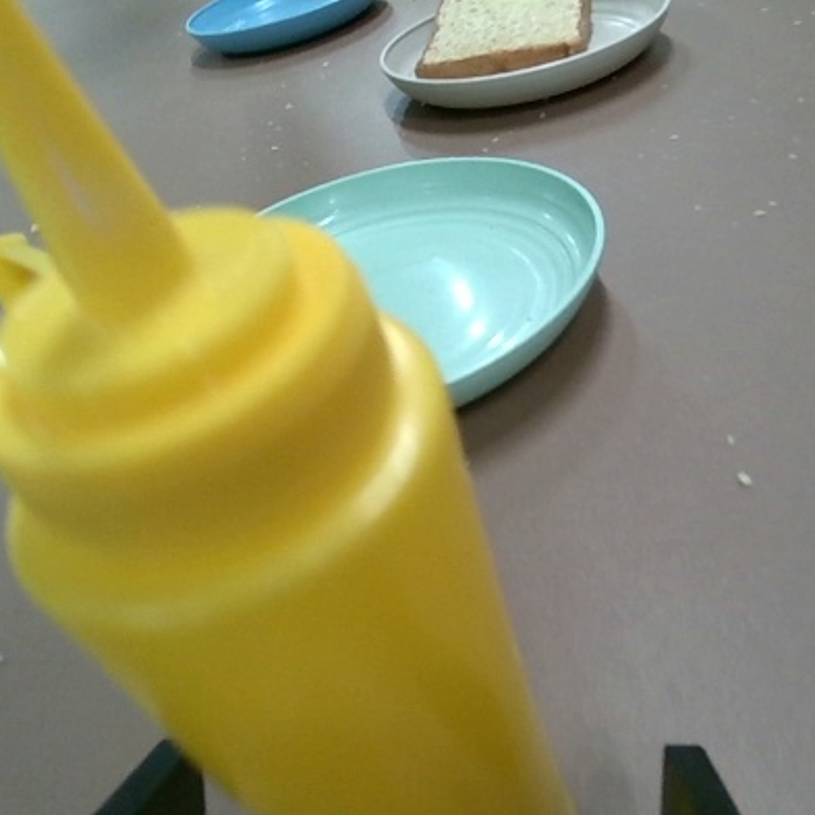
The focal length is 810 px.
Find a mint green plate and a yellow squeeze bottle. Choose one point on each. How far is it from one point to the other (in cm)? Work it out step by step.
Mint green plate: at (480, 249), depth ~ 36.7 cm
Yellow squeeze bottle: at (222, 444), depth ~ 6.3 cm
Difference in the image plane ~ 10.0 cm
Depth difference = 36.7 - 6.3 = 30.4 cm
Straight-line distance = sqrt(difference in the image plane**2 + depth difference**2) = sqrt(10.0**2 + 30.4**2) = 32.0 cm
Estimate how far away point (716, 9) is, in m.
0.562
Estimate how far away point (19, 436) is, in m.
0.065
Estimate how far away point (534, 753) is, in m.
0.129
